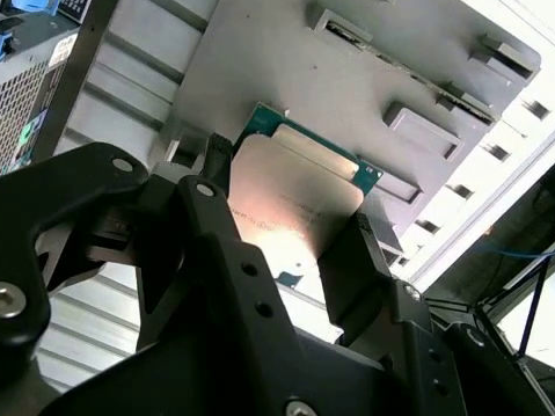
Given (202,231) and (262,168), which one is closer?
(202,231)

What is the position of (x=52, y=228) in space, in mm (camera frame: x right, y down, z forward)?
(-42, 4, 82)

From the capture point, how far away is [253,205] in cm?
14.5

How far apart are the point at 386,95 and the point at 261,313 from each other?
0.944 feet

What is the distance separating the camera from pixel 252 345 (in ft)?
0.229

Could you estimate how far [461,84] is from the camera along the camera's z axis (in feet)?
1.112

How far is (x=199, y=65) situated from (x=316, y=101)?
3.43 inches

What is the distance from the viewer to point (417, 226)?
40.5 cm

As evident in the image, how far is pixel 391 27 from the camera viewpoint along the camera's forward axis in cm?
31.7

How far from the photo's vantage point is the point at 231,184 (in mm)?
141

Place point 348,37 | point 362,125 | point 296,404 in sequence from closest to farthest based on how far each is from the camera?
point 296,404, point 348,37, point 362,125

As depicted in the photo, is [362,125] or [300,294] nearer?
[362,125]

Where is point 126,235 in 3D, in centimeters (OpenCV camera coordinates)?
(-3.5, 0.7, 10.4)

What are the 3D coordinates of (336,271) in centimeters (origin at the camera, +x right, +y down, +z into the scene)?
(1.8, 2.0, 14.6)

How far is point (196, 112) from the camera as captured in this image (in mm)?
336

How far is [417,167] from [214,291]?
31.4 cm

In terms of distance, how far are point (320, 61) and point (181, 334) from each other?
281mm

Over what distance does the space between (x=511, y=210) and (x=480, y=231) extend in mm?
1119

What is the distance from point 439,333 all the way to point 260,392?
6.7cm

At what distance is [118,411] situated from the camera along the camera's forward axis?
0.190ft

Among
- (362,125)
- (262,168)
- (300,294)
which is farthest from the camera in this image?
(300,294)

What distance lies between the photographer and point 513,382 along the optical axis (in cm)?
10.4

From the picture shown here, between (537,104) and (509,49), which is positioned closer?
(509,49)
